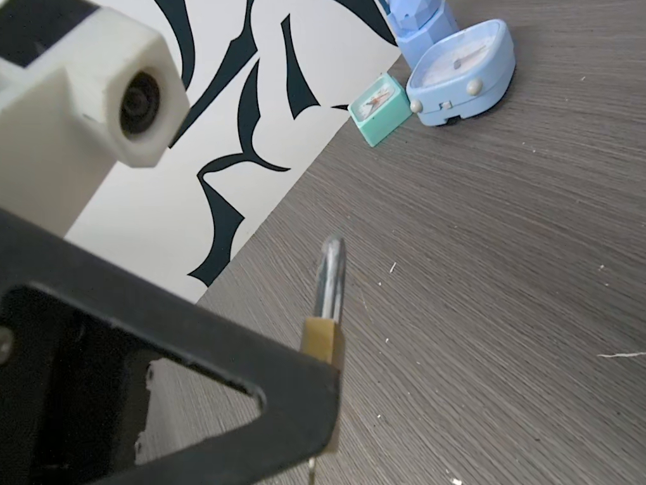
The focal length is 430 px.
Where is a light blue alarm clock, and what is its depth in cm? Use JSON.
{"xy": [462, 77], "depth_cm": 37.3}
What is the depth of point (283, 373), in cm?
8.4
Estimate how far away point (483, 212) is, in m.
0.348
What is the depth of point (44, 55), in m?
0.113
